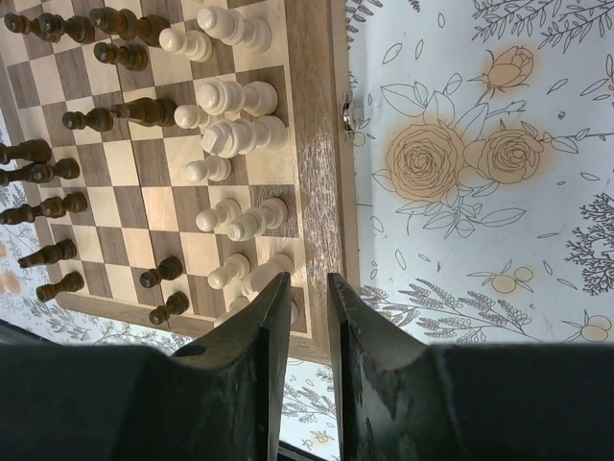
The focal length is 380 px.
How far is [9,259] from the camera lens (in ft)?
1.35

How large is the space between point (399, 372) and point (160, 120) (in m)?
0.22

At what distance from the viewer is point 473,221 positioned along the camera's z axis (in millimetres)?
197

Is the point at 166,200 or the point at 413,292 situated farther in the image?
the point at 166,200

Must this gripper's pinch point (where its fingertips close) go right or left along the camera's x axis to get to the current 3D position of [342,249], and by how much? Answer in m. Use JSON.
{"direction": "right", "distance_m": 0.019}

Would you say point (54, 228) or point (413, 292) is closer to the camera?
point (413, 292)

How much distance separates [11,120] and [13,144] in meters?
0.02

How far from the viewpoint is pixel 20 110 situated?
289mm

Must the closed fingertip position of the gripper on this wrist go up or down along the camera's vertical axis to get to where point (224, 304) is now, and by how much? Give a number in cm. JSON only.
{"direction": "down", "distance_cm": 2.8}

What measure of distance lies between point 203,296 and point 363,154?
145mm

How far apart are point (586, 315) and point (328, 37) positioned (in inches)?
7.38

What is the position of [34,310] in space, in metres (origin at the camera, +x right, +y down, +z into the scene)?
(-0.312, 0.086, 0.418)

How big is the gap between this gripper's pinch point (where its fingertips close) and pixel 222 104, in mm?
84

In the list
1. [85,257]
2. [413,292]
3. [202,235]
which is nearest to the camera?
[413,292]

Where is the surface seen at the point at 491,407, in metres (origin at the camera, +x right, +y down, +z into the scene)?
(0.015, 0.014, 0.030)

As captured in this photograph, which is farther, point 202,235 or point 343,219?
point 202,235

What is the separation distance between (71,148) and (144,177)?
0.242ft

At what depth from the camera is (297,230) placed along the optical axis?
214 mm

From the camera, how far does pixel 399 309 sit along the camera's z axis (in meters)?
0.23

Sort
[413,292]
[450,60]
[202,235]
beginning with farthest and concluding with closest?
[202,235] > [413,292] > [450,60]

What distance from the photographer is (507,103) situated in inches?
6.91

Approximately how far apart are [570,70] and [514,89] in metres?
0.02

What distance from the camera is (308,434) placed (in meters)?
0.29

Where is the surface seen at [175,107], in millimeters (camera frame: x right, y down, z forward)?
(-81, -76, 224)

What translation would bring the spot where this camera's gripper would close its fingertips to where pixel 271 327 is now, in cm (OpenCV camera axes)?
(-0.9, 0.6, -4.6)

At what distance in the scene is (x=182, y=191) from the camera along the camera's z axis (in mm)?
242

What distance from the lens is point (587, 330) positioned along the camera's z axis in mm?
189
